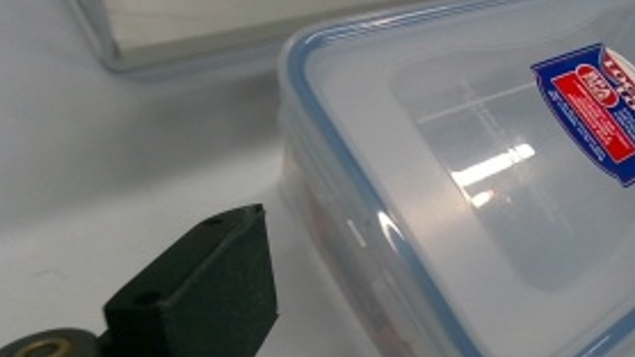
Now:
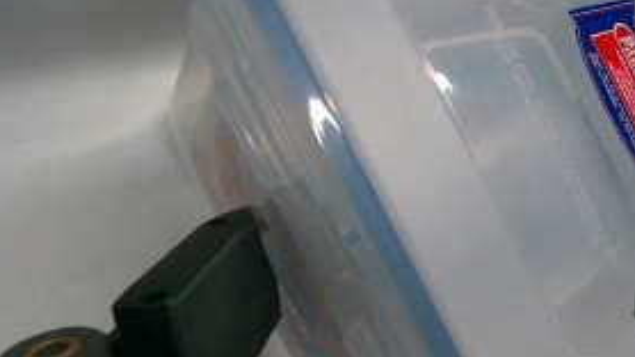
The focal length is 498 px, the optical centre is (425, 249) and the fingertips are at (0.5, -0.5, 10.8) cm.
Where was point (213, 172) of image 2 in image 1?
[308, 213]
